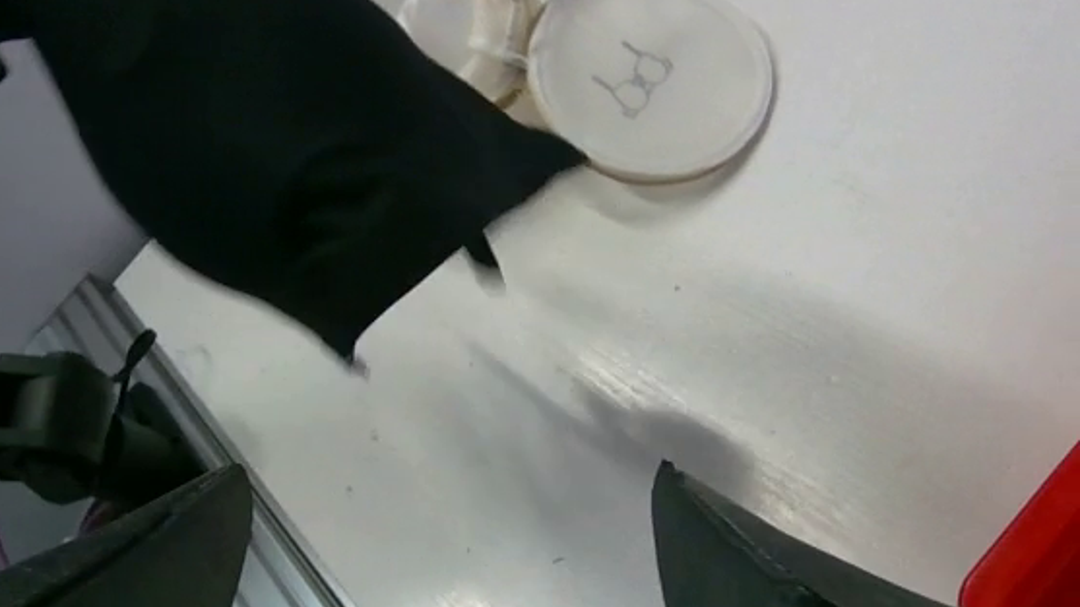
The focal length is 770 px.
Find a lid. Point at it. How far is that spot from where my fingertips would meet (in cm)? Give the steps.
Where the fingertips would meet: at (447, 482), depth ≈ 14.9 cm
Lid: at (650, 72), depth ≈ 50.9 cm
Forward = object depth - fingertip depth = 50.9 - 14.9 = 36.0 cm
Right of the fingertips ≈ 12.3 cm
Down from the fingertips ≈ -23.0 cm
Distance = √(forward² + right² + down²) = √(36.0² + 12.3² + (-23.0)²) = 44.5 cm
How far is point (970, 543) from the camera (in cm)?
34.5
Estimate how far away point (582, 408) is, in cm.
46.5
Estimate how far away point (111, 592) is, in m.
0.094
